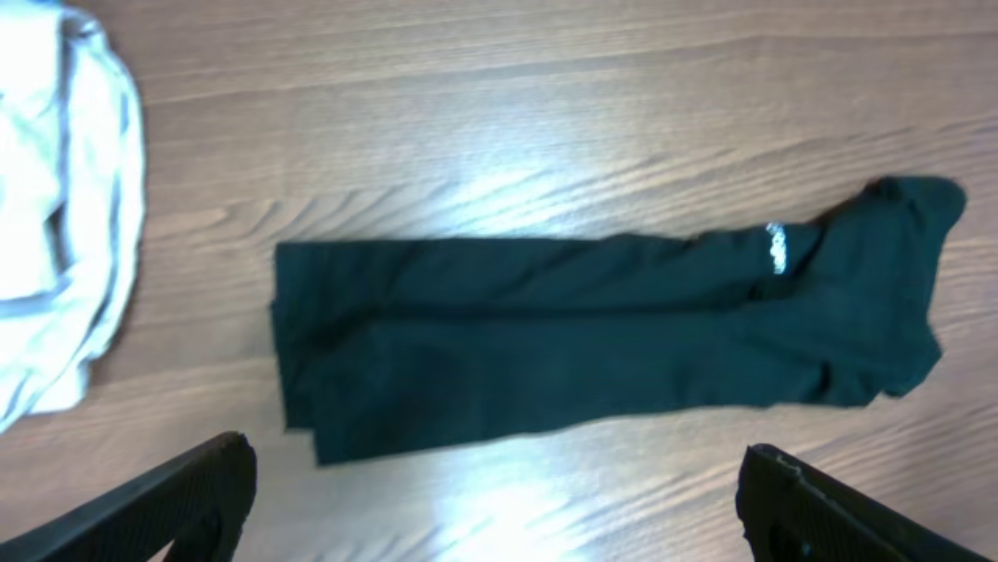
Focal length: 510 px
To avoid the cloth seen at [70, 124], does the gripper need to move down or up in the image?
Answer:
down
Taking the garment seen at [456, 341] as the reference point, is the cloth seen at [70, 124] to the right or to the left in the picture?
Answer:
left
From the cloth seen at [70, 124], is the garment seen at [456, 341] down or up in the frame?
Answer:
down
